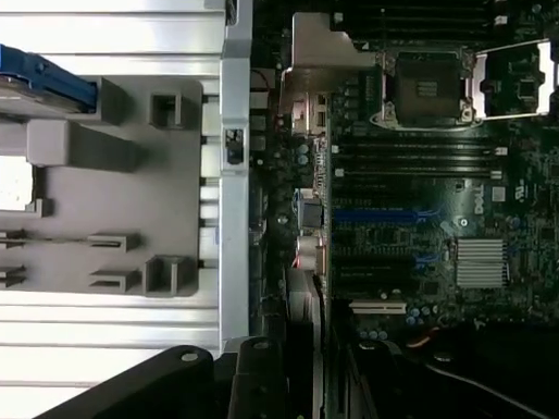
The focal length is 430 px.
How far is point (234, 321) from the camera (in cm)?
23.9
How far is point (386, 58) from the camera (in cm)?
38.1
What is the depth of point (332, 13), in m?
0.37
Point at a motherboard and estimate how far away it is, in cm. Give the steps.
Pixel: (451, 205)
Opposite edges: (452, 45), (457, 321)
Span in pixels = √((457 − 452)² + (321 − 45)²) = 276 px
Actual span ≈ 24.9 cm
Depth = focal length × actual span ÷ span in pixels = 430 × 24.9 ÷ 276 = 38.8 cm
